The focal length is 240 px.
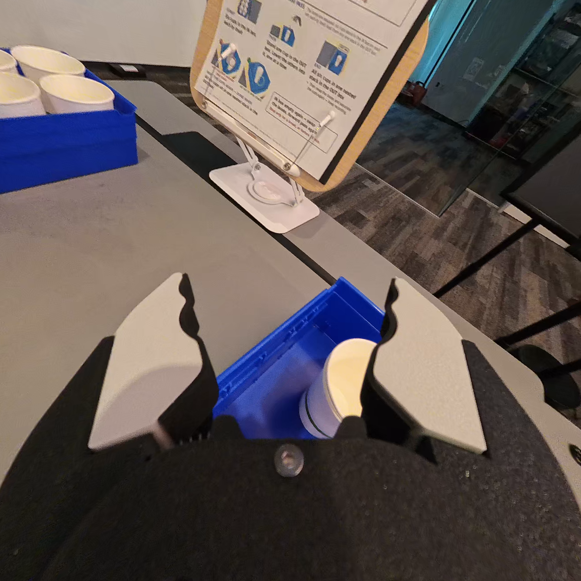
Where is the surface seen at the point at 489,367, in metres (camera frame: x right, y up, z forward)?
(0.060, -0.023, 0.074)

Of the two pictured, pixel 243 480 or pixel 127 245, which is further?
pixel 127 245

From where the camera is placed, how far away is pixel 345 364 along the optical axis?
9.00 inches

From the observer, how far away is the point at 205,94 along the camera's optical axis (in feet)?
1.35

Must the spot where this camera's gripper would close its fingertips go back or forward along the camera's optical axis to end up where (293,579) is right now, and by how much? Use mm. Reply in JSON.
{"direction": "back", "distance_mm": 107}

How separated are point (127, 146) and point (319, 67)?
14.18 inches

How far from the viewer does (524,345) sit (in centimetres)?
151.7

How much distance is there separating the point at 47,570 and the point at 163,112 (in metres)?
0.83

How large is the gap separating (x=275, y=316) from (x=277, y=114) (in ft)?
1.01

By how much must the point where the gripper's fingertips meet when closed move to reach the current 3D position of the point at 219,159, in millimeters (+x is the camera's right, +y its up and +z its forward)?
(-170, 305, 442)

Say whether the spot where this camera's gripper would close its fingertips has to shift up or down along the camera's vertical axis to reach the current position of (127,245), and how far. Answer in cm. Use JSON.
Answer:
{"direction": "up", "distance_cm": 5.9}

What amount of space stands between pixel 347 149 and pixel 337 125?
3.5 centimetres

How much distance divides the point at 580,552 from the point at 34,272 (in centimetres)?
46.7

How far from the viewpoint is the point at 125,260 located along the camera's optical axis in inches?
14.08

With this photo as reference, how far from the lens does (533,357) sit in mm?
1475

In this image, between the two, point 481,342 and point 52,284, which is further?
point 481,342

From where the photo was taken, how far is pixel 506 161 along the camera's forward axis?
437.8cm

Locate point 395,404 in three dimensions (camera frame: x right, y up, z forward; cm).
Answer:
(2.7, -3.0, 6.3)

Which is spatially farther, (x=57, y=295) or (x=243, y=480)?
(x=57, y=295)

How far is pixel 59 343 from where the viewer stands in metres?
0.27

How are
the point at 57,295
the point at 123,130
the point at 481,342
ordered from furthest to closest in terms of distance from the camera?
the point at 481,342, the point at 123,130, the point at 57,295

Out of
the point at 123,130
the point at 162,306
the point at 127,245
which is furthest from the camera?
the point at 123,130

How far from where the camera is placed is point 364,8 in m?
0.29

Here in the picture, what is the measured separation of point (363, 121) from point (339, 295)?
9.25 inches

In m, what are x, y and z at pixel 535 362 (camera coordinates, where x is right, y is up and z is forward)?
(1.459, -0.432, 1.453)

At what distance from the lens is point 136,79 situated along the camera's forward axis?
2.34 m

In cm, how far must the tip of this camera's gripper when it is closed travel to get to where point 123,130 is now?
48.1
